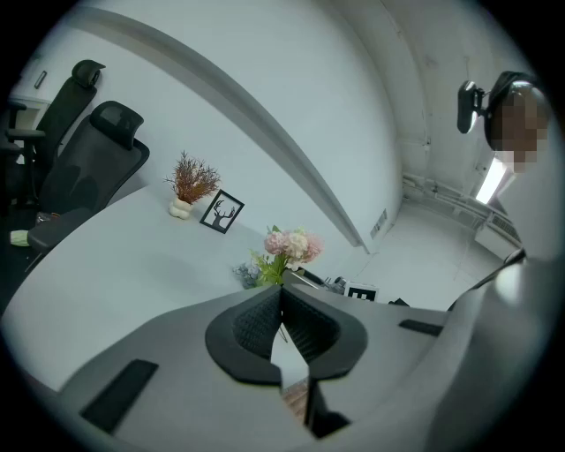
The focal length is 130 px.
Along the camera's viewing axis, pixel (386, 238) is 2.5 m out.
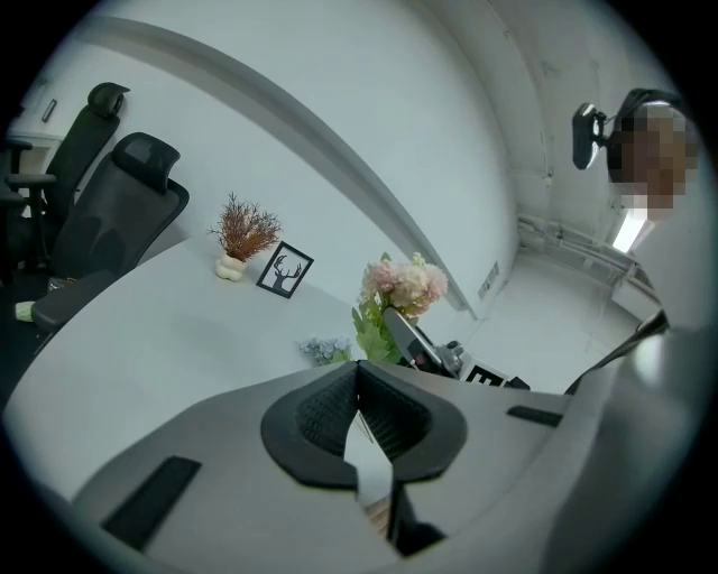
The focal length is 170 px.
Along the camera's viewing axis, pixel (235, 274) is 0.5 m out.
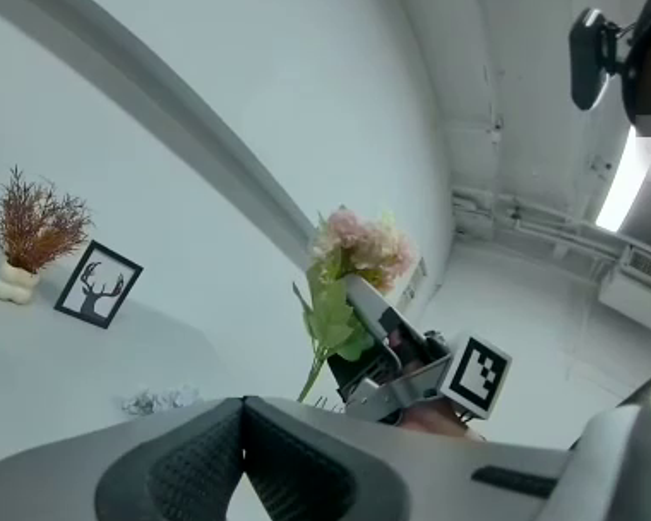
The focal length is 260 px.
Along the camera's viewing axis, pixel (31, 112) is 0.4 m out.
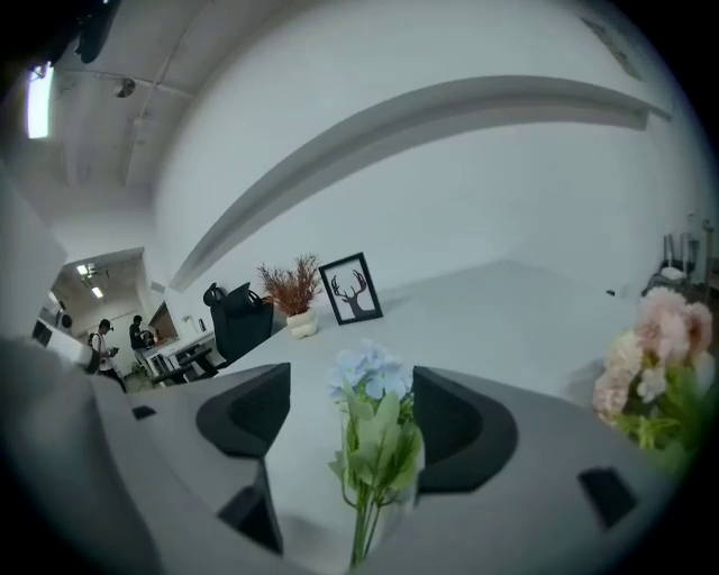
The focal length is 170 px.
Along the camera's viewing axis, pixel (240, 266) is 1.1 m out.
